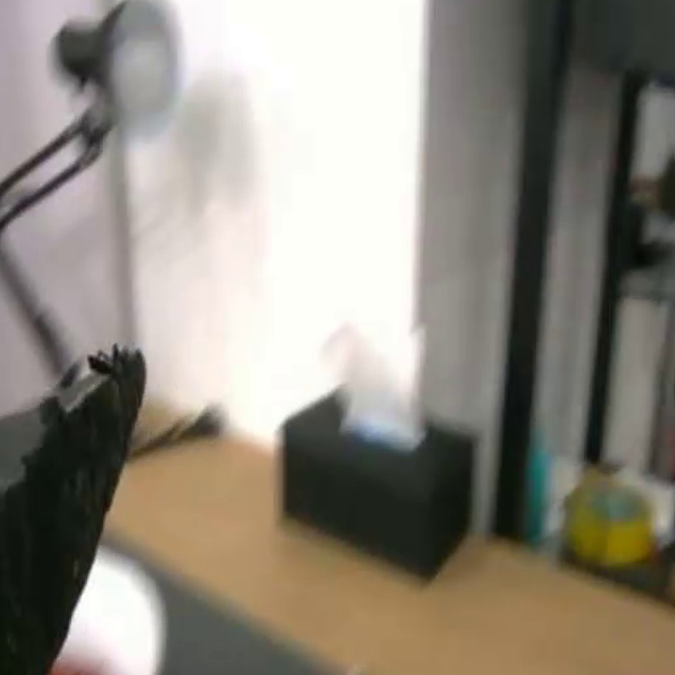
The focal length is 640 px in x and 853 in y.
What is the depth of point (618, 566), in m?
0.934
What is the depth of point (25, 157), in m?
1.055
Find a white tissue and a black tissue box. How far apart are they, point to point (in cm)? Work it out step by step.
White tissue: pixel (377, 362), depth ≈ 69.9 cm
Black tissue box: pixel (389, 501), depth ≈ 66.5 cm
Difference in the image plane ≈ 10.8 cm
Depth difference = 69.9 − 66.5 = 3.4 cm
Distance = √(difference in the image plane² + depth difference²) = √(10.8² + 3.4²) = 11.3 cm
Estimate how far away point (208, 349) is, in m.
0.961
